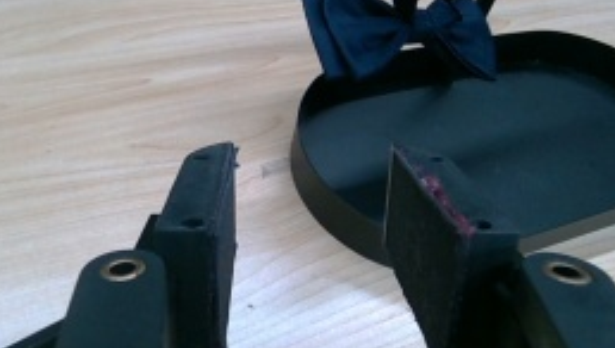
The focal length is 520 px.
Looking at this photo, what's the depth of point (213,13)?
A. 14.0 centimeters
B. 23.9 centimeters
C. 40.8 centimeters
C
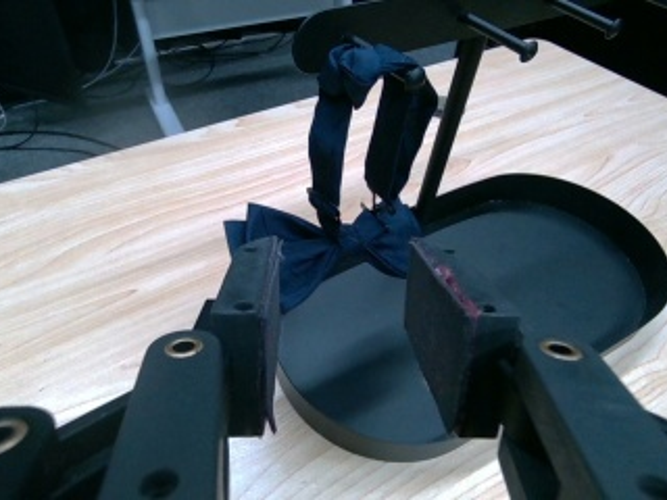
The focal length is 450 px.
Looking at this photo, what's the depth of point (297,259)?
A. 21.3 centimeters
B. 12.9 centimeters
A
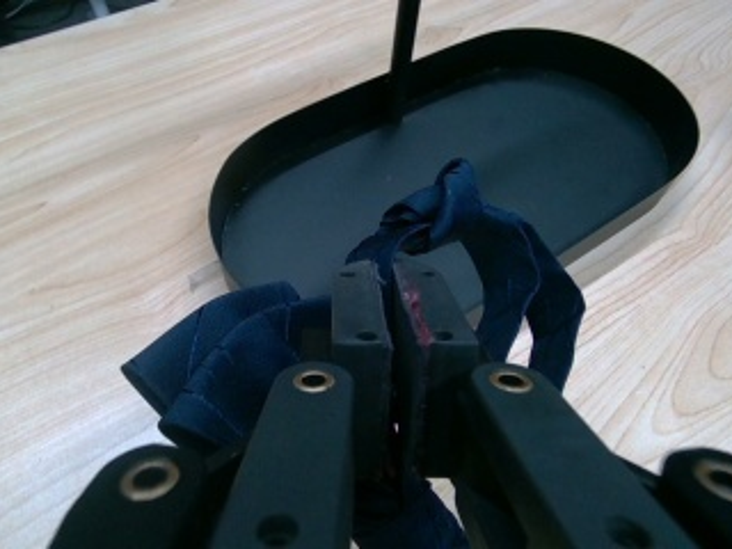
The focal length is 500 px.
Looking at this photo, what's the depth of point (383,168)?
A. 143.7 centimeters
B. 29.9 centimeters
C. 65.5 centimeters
B
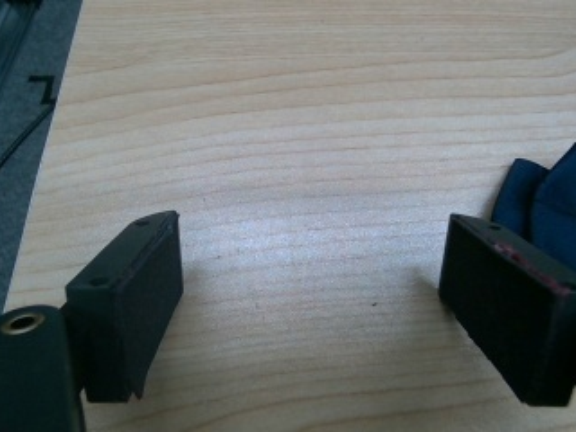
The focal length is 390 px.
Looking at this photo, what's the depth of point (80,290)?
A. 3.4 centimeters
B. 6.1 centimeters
B
